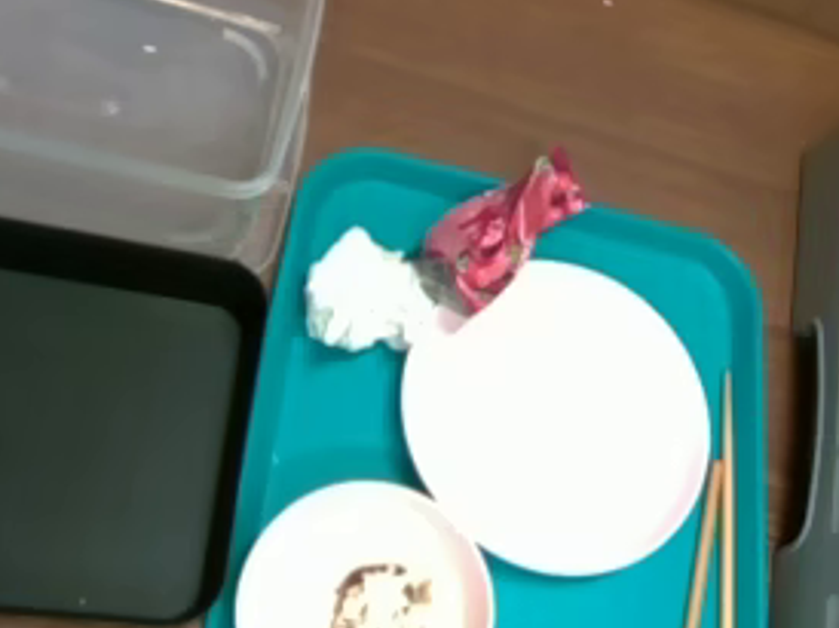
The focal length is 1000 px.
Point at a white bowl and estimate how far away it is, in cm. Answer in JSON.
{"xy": [365, 522], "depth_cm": 49.2}
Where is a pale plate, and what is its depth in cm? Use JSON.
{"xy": [558, 408], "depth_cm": 58.7}
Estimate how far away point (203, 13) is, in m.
0.59
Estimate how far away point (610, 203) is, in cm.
65.9
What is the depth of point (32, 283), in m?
0.51
